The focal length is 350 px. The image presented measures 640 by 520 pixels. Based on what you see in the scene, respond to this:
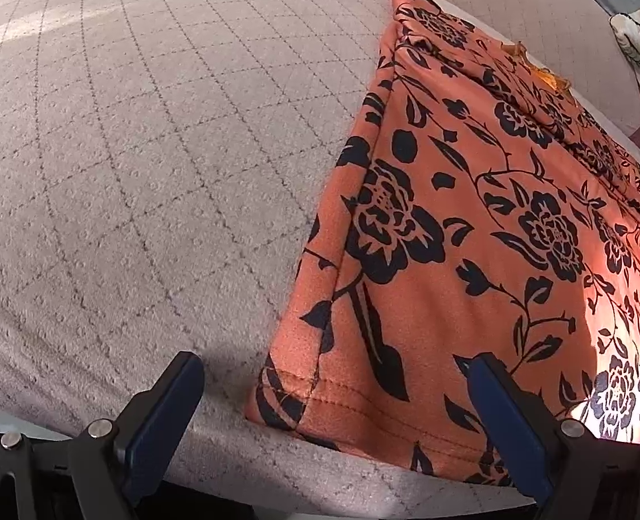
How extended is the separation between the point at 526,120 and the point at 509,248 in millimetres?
141

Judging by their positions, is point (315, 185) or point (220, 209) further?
point (315, 185)

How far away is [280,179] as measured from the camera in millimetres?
154

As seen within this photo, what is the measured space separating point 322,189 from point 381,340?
7.3 cm

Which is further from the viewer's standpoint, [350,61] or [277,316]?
[350,61]

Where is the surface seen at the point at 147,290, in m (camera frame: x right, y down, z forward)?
(-0.063, 0.011, 0.117)

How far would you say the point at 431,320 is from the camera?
0.480ft

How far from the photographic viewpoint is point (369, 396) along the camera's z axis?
119 millimetres

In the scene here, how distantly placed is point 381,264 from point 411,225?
0.097ft

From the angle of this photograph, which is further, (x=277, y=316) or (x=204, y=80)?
(x=204, y=80)

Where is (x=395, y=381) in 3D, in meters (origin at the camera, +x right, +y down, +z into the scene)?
(0.029, 0.048, 0.129)

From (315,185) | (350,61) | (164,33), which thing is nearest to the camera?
(315,185)

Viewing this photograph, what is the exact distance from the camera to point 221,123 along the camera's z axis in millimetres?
157

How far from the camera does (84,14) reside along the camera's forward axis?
0.559 ft

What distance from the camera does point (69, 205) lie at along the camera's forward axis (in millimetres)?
116

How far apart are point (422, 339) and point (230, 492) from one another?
99 mm

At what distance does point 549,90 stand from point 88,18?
50.2 cm

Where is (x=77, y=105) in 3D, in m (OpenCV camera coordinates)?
(-0.126, -0.078, 0.135)

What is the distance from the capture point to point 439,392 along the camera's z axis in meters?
0.134

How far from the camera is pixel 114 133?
135 millimetres

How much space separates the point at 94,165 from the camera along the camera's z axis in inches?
4.96

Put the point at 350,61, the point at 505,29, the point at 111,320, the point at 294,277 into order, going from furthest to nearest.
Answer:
the point at 505,29
the point at 350,61
the point at 294,277
the point at 111,320

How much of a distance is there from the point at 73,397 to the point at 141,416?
52mm
